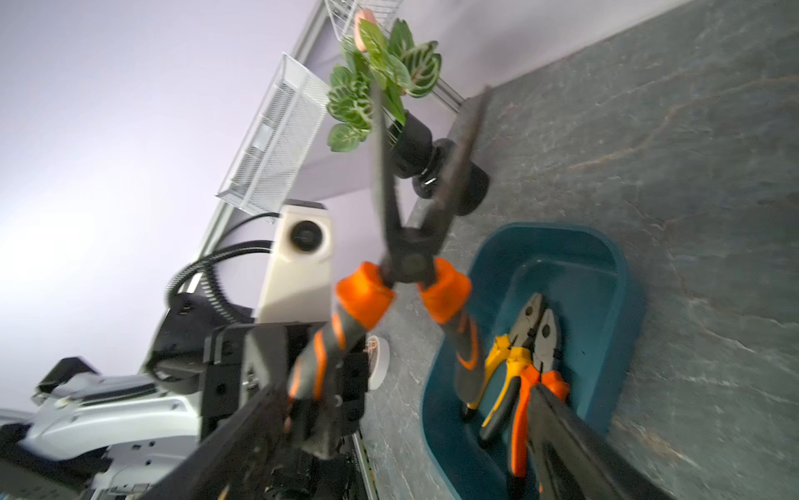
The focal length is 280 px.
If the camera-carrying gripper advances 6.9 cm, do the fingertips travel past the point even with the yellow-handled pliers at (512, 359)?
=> No
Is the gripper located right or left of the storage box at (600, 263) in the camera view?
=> Left
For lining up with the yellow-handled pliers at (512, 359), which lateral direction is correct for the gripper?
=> Right
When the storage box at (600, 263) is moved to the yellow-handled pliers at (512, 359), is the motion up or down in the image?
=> Down
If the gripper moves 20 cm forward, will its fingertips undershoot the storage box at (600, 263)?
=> No
